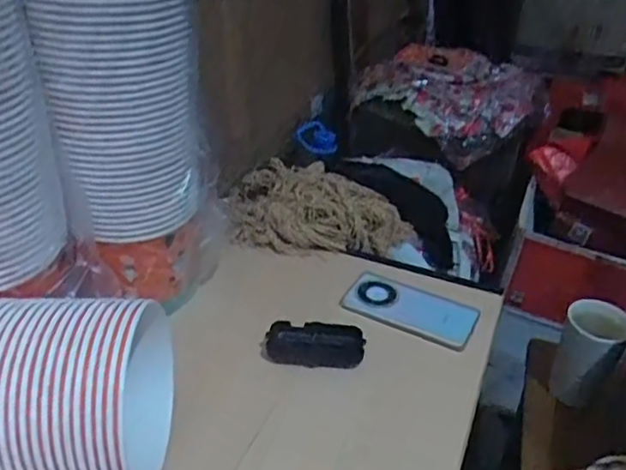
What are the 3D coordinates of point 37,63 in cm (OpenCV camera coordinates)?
(-24.7, -15.3, 54.0)

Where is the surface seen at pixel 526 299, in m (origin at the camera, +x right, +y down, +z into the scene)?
(0.489, 0.148, 1.381)

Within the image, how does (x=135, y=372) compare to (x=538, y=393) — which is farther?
(x=538, y=393)

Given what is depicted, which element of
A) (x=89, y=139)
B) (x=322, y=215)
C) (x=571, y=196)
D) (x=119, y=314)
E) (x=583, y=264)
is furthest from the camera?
(x=571, y=196)

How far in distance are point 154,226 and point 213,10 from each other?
718mm

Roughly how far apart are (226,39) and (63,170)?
808 mm

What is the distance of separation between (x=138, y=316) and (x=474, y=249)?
88.1cm

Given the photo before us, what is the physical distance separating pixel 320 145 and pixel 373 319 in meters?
0.88

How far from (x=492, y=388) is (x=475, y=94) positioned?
0.75 metres

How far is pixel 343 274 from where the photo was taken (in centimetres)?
85.7

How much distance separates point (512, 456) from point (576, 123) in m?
1.33

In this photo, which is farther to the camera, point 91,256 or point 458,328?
point 458,328

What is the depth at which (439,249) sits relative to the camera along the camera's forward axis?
1.13 metres

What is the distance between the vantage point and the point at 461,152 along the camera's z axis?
1.60 m

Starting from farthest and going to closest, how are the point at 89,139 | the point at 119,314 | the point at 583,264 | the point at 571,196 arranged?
the point at 571,196
the point at 583,264
the point at 89,139
the point at 119,314

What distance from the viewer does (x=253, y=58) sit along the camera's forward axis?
1.45 meters

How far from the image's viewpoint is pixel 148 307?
555 mm

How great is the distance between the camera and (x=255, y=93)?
5.115ft

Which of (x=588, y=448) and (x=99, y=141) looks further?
(x=588, y=448)

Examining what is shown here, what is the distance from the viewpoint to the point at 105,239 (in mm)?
625

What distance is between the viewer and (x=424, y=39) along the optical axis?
2.12m

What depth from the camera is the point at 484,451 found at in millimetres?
1212

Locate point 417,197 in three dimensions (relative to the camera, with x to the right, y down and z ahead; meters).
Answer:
(0.216, -0.077, 1.250)
